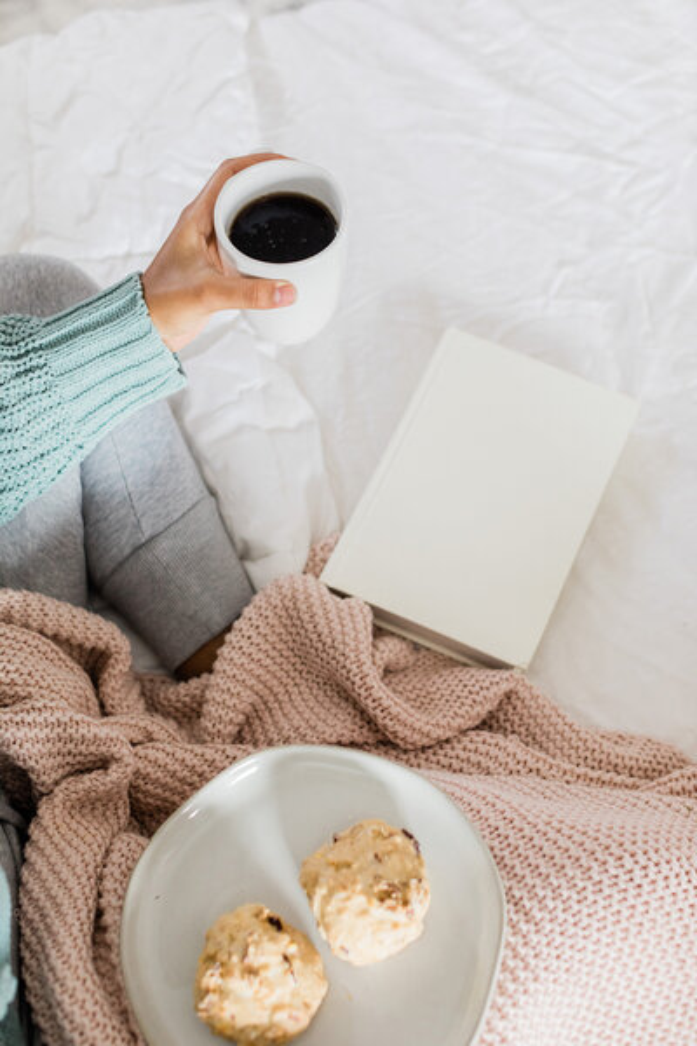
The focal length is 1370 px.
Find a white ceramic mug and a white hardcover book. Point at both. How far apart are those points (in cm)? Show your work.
White ceramic mug: at (302, 272), depth ≈ 83.1 cm
White hardcover book: at (483, 501), depth ≈ 106.1 cm
Difference across the image ≈ 18.9 cm
Depth difference = 106.1 - 83.1 = 23.0 cm
Straight-line distance = √(difference across the image² + depth difference²) = √(18.9² + 23.0²) = 29.8 cm
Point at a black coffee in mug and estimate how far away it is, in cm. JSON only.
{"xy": [283, 227], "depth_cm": 86.4}
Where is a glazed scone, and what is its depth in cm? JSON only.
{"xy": [368, 891], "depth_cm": 71.9}
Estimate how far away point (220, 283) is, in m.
0.847
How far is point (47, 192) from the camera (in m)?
1.197
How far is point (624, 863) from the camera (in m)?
0.824
